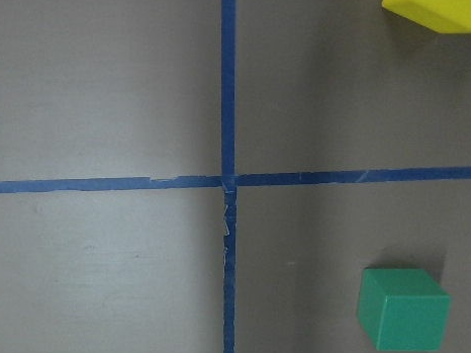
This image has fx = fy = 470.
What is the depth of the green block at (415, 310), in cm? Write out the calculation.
Physical span ≈ 6.7 cm
Endpoints: (359, 310), (448, 310)
Span in the image = 448 - 359 = 89 px
Depth = focal length × physical span / span in the image = 470 × 6.7 / 89 = 35.4 cm
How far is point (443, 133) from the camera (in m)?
0.351
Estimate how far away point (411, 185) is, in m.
0.368
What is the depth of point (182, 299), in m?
0.415
